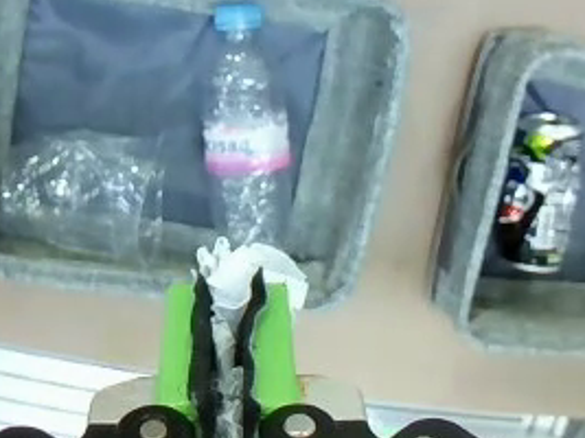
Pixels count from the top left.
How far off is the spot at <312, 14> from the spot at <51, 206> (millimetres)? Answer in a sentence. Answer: In the real scene, the spot at <51, 206> and the spot at <312, 14> are separated by 229 millimeters, point to point.
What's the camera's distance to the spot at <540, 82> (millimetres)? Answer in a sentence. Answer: Relative to the camera, the spot at <540, 82> sits at a depth of 588 millimeters.
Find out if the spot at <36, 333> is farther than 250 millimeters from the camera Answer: yes
